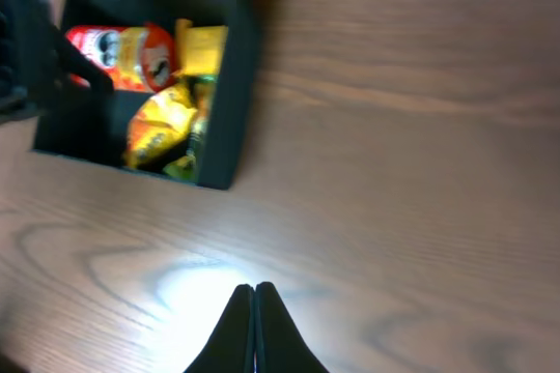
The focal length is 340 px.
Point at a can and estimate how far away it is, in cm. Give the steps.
Location: (130, 51)
Edge pixels: (121, 27), (122, 89)
Size in the image = √((122 − 121)² + (89 − 27)²) = 62 px
Real size ≈ 6.1 cm
Distance from the camera = focal length × real size ÷ size in the image = 340 × 6.1 ÷ 62 = 33.5 cm
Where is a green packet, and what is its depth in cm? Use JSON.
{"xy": [180, 169], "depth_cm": 33.9}
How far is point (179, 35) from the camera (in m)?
0.363
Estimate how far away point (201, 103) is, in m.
0.353
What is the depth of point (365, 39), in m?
0.336
